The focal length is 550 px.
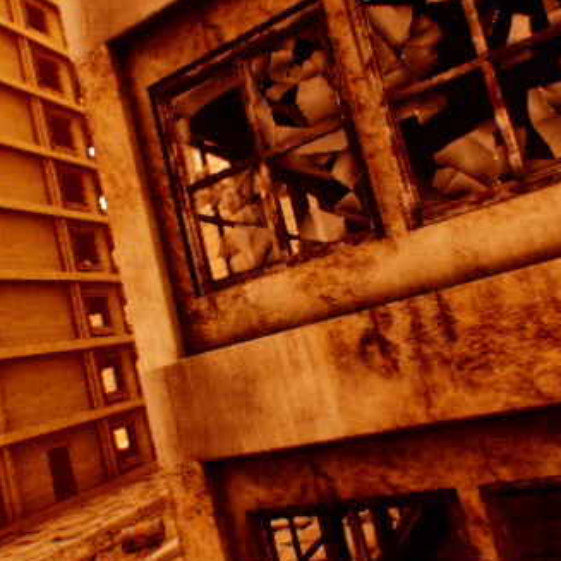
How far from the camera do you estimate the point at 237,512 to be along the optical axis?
3590mm

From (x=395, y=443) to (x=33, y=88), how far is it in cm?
2754

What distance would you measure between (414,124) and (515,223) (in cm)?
542

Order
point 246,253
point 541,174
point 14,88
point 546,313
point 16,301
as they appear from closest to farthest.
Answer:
point 546,313 < point 541,174 < point 16,301 < point 14,88 < point 246,253

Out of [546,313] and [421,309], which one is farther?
[421,309]

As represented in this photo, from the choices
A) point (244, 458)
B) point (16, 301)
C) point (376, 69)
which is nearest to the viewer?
point (376, 69)

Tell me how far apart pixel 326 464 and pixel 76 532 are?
16.1 metres

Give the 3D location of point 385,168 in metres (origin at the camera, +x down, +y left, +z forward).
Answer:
(-0.64, -0.60, 3.21)

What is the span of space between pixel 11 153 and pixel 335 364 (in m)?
24.8

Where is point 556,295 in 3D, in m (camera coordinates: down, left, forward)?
(0.08, -1.35, 2.71)

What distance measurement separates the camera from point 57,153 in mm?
25932

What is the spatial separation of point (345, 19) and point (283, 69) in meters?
2.25

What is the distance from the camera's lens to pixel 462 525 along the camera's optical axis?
9.97 ft

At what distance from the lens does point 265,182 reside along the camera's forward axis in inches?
143

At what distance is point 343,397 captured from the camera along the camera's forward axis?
3.16 metres

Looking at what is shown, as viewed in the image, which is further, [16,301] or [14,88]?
[14,88]

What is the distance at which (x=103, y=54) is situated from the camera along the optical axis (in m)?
3.98

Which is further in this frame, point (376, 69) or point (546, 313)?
point (376, 69)

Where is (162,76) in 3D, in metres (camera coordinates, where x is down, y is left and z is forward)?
(-1.43, 0.84, 3.91)

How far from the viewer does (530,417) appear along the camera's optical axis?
2.85 metres

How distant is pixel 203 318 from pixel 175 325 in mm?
205

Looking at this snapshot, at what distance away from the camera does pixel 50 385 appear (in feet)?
73.2

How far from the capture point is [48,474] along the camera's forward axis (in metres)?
21.0
